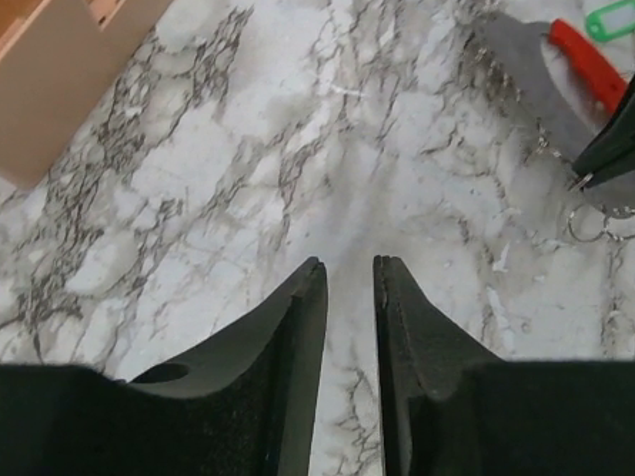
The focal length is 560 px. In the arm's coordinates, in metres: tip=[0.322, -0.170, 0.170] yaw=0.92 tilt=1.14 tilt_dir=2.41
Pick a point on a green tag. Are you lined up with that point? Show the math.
Green tag: pixel (621, 17)
Going straight down, the gripper lands at: (308, 307)
Offset right in the image ≈ 0.206 m
Offset up in the image ≈ 0.196 m
Image right, in the arm's axes = (cos(yaw), sin(yaw)) = (cos(0.92), sin(0.92)) = (0.606, 0.796)
Image up, in the arm's axes = (-sin(yaw), cos(yaw)) = (-0.796, 0.606)
Move = offset right * image right + offset up * image up = 0.206 * (0.606, 0.796) + 0.196 * (-0.796, 0.606) = (-0.031, 0.283) m
Goal = tip + move = (0.322, -0.170) + (-0.031, 0.283) = (0.291, 0.113) m
Distance to move = sqrt((-0.031)^2 + 0.283^2) = 0.285 m
Lined up (within 0.02 m)? 0.285 >= 0.02, so no
